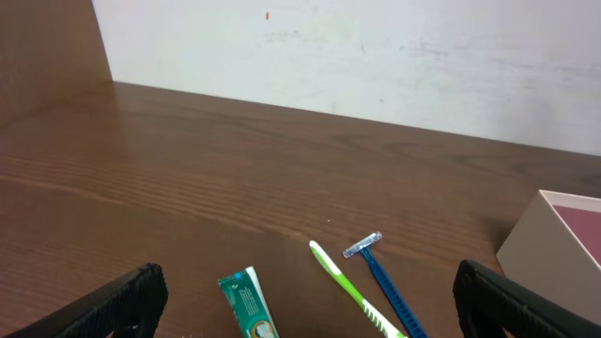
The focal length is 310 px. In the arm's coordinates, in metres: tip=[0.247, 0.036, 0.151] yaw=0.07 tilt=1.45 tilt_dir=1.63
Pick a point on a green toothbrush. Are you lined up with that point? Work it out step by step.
Green toothbrush: at (382, 324)
Where the gripper would land if it went straight down: below the picture
Gap right in the picture ≈ 0.081 m
Gap up in the picture ≈ 0.075 m
Picture right, in the arm's axes = (cos(yaw), sin(yaw)) = (cos(0.07), sin(0.07)) = (0.998, 0.070)
Picture up, in the arm's axes = (-sin(yaw), cos(yaw)) = (-0.070, 0.998)
Move = gap right * picture right + gap up * picture up = 0.081 * (0.998, 0.070) + 0.075 * (-0.070, 0.998) = (0.076, 0.081) m
Target = tip + move = (0.247, 0.036) + (0.076, 0.081) = (0.323, 0.117) m
Distance to move = sqrt(0.076^2 + 0.081^2) = 0.111 m
Lined up (within 0.02 m)? 0.111 >= 0.02, so no
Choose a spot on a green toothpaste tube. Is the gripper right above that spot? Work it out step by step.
Green toothpaste tube: at (240, 286)
Where the gripper would land if it went straight down: below the picture
Gap right in the picture ≈ -0.038 m
Gap up in the picture ≈ 0.104 m
Picture right, in the arm's axes = (cos(yaw), sin(yaw)) = (cos(0.07), sin(0.07)) = (0.998, 0.070)
Picture up, in the arm's axes = (-sin(yaw), cos(yaw)) = (-0.070, 0.998)
Move = gap right * picture right + gap up * picture up = -0.038 * (0.998, 0.070) + 0.104 * (-0.070, 0.998) = (-0.045, 0.101) m
Target = tip + move = (0.247, 0.036) + (-0.045, 0.101) = (0.202, 0.137) m
Distance to move = sqrt((-0.045)^2 + 0.101^2) = 0.111 m
Lined up (within 0.02 m)? 0.111 >= 0.02, so no
